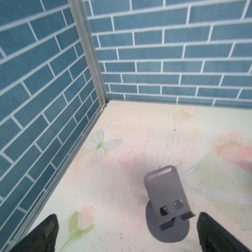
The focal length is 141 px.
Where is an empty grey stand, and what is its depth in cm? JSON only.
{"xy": [166, 196], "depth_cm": 23.6}
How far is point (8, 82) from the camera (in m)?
0.291
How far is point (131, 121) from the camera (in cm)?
49.5
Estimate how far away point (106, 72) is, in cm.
56.9
